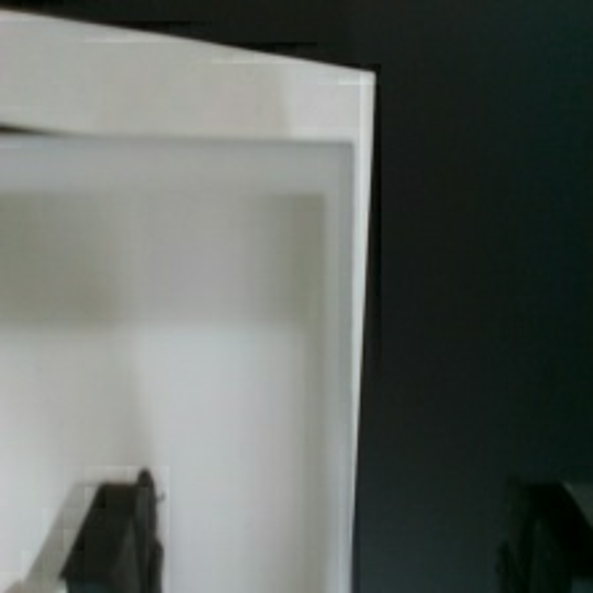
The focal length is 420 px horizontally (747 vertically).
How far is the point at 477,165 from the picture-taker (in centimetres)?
18.7

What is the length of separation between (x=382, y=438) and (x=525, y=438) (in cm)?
7.0

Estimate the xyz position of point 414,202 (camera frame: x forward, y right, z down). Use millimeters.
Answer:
(185, 50, -22)

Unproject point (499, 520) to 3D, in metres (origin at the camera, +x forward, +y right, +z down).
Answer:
(0.202, 0.095, 0.062)

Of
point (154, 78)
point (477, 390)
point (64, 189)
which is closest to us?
point (154, 78)

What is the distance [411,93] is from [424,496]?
10.4 cm

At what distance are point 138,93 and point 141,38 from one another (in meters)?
0.010

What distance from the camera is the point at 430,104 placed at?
0.597 ft

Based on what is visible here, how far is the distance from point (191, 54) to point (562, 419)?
0.626 ft

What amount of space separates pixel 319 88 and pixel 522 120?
0.101 m

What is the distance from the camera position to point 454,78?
182 mm

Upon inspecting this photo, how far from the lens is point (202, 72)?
0.142 m

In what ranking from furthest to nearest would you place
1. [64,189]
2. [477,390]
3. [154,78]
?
[477,390]
[64,189]
[154,78]

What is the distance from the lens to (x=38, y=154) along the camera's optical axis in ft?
0.545

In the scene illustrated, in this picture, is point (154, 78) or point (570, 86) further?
point (570, 86)

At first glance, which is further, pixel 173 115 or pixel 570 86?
pixel 570 86

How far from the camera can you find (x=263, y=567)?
0.614 ft

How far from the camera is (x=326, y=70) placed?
14.6 centimetres

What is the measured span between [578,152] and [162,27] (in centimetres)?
18.5

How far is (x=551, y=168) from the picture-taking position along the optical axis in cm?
19.1

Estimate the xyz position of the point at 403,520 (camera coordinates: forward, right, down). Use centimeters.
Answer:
(19.6, 4.8, 6.0)

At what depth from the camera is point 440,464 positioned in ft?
0.644
